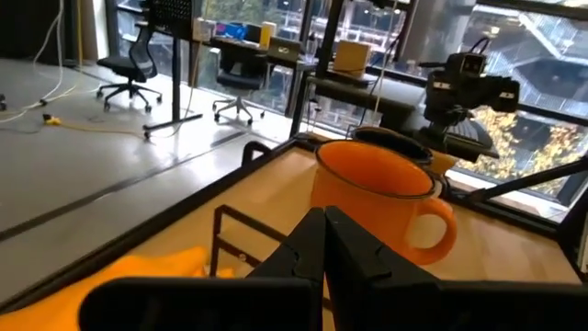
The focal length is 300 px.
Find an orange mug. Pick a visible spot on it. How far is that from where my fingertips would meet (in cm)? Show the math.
Where the fingertips would meet: pixel (324, 220), depth: about 11.0 cm
Orange mug: pixel (362, 189), depth: about 23.6 cm
Forward = object depth - fingertip depth = 23.6 - 11.0 = 12.6 cm
Right of the fingertips: about 4.2 cm
Down from the fingertips: about -0.2 cm
Distance = sqrt(forward^2 + right^2 + down^2) = sqrt(12.6^2 + 4.2^2 + (-0.2)^2) = 13.3 cm
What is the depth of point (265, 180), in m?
0.69
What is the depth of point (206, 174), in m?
2.31
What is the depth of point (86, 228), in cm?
159.7
